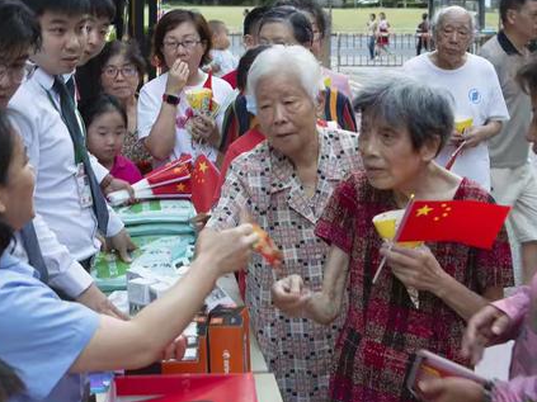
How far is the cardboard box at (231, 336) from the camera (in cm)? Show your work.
Edge pixels: (228, 307), (229, 373)
Actual size: about 18.2 cm
Apparent size = sqrt((229 - 228)^2 + (373 - 307)^2) = 66 px
Focal length: about 950 px
Depth = focal length * actual size / apparent size = 950 * 18.2 / 66 = 262.0 cm
